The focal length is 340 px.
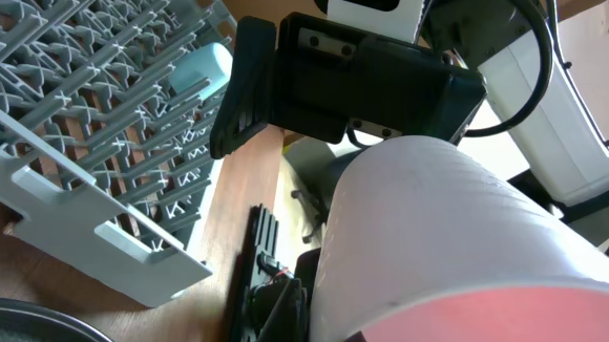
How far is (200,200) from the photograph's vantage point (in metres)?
0.464

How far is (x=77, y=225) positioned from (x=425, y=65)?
297 millimetres

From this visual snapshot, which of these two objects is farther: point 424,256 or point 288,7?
point 288,7

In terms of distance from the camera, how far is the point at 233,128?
16.3 centimetres

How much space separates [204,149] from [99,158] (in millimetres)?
237

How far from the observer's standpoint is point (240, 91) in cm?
16.1

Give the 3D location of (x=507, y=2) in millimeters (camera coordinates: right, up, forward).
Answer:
(131, 108, 215)

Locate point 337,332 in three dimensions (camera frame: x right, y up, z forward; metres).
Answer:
(0.006, -0.029, 0.060)

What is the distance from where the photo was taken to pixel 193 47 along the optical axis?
609mm

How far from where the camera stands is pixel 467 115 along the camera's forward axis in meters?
0.162

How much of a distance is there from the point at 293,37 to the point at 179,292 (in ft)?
0.942

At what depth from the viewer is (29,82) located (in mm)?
344

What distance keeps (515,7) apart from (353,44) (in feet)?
0.384

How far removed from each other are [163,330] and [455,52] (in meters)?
0.401

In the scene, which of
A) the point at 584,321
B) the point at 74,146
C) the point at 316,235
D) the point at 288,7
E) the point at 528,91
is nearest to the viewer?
the point at 584,321

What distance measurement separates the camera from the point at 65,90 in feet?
1.086

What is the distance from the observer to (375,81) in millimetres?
192

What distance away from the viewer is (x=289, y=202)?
8.554 ft

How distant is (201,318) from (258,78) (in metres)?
0.369

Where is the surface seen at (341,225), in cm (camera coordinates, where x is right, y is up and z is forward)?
(1.1, -1.5, 9.7)

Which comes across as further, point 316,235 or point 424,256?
point 316,235

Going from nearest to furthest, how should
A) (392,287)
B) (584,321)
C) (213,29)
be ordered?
(392,287) < (584,321) < (213,29)

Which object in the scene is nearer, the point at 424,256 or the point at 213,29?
the point at 424,256
